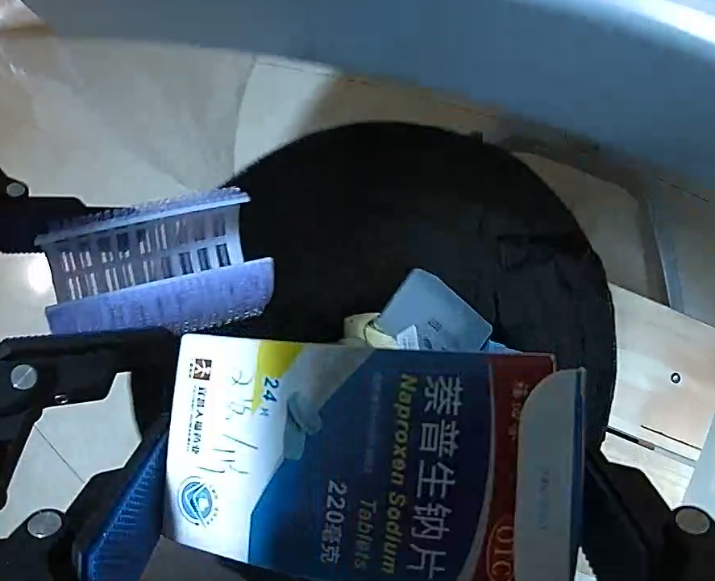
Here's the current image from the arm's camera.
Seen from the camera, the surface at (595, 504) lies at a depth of 0.078 m.
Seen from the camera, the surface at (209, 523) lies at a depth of 0.085 m.
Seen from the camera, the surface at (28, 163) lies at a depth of 1.414 m.
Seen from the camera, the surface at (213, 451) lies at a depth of 0.089 m.
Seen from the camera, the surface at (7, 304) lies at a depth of 1.219 m.
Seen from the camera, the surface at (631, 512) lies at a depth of 0.069 m.
